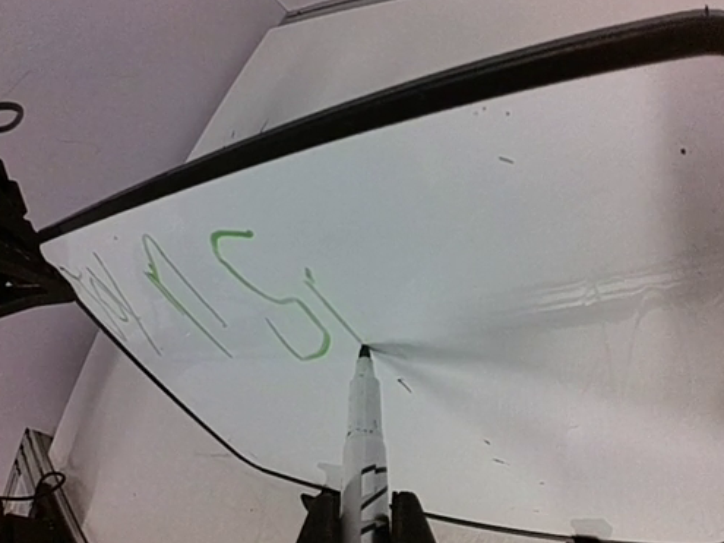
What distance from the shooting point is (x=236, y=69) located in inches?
27.36

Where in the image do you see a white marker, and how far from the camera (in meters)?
(366, 448), 0.107 meters

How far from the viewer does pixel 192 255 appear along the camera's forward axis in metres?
0.151

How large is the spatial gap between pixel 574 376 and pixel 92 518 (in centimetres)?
55.6

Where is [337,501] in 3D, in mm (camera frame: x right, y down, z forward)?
(-5, 43, 87)

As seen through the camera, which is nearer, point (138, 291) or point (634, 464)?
point (634, 464)

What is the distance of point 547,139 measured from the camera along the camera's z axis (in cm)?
7.6

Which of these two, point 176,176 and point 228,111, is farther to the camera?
point 228,111

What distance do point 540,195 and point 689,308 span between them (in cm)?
4.0

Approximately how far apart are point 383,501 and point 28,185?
0.635 metres

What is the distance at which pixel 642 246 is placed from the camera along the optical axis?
0.082m

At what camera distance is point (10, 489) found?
58.2 cm

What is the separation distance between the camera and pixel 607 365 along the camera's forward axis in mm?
108

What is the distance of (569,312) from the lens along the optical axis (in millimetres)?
101

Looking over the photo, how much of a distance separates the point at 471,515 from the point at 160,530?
0.313m

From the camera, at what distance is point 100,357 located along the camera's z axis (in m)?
0.587

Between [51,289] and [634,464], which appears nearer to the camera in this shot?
[634,464]

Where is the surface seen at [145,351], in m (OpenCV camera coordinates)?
(-0.115, 0.043, 0.249)
